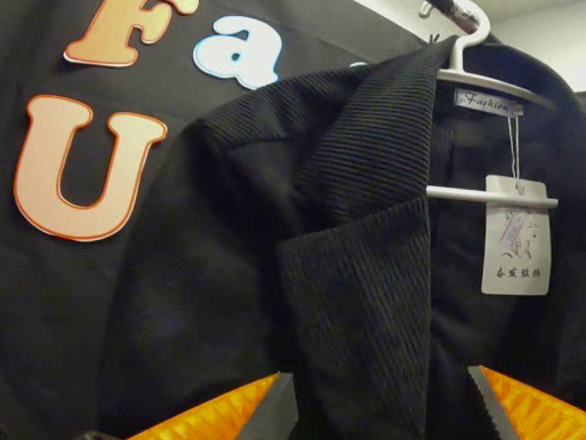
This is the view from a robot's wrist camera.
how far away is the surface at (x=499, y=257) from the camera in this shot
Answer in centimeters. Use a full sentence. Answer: Relative to the camera, the surface at (x=499, y=257) sits at a depth of 19.1 cm.
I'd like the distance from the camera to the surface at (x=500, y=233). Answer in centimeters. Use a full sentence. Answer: The distance from the camera to the surface at (x=500, y=233) is 19.2 cm.
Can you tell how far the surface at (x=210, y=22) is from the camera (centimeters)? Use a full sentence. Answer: From the lens, the surface at (x=210, y=22) is about 75.3 cm away.
